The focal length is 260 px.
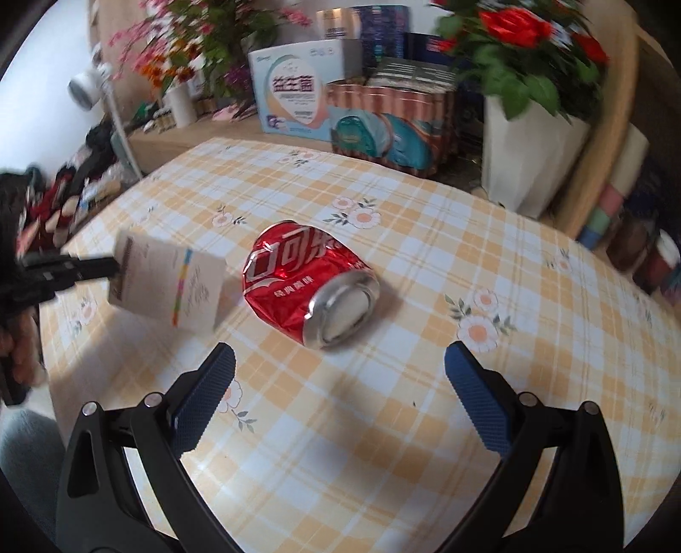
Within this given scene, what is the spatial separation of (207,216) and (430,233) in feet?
0.935

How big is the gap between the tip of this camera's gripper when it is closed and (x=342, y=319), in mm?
45

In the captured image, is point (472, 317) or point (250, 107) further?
point (250, 107)

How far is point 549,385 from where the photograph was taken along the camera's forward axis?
0.157 metres

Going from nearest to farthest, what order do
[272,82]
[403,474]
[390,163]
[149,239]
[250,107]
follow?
[403,474] → [149,239] → [390,163] → [272,82] → [250,107]

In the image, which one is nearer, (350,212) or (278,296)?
(278,296)

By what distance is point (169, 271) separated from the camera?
0.634ft

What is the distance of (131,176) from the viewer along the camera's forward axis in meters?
1.093

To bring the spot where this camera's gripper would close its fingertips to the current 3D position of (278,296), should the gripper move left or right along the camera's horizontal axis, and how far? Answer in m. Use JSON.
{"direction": "left", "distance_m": 0.044}

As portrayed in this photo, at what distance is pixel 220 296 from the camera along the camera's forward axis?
23.2 cm

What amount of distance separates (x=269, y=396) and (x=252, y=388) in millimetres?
15

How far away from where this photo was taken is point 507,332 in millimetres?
196

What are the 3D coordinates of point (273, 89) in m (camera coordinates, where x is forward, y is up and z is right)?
(0.501, 0.437, -0.162)

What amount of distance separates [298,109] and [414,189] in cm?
36.7

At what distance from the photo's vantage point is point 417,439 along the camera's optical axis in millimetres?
148

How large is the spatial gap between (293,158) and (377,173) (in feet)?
0.506

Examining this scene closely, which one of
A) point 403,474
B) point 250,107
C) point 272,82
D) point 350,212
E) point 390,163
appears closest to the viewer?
point 403,474

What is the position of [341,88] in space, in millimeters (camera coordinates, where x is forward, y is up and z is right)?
(355, 304, 1)

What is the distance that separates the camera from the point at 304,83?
0.450m

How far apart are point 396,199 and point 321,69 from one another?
341mm

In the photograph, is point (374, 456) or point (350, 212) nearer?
point (374, 456)

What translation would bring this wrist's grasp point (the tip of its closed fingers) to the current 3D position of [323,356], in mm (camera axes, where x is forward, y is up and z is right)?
(64, -28, -14)

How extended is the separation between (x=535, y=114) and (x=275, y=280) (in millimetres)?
353

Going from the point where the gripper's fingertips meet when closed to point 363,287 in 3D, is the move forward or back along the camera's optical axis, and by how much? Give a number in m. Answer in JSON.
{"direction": "forward", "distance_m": 0.047}

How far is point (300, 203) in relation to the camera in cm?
32.3

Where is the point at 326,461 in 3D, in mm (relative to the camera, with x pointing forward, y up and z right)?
(141, -125, -10)

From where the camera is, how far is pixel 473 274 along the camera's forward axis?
24.1 centimetres
